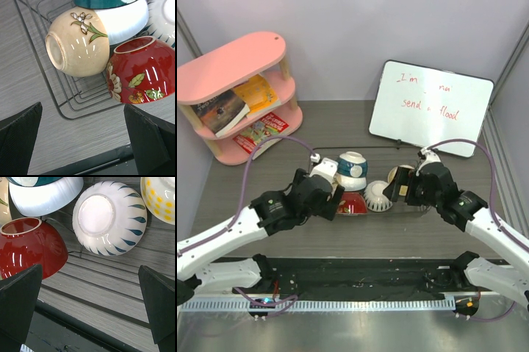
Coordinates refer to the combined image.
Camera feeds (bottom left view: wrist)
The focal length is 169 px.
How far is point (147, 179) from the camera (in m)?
0.196
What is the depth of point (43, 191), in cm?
22.2
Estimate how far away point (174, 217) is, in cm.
20.2
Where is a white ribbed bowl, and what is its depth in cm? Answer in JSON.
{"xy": [109, 217], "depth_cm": 21.0}
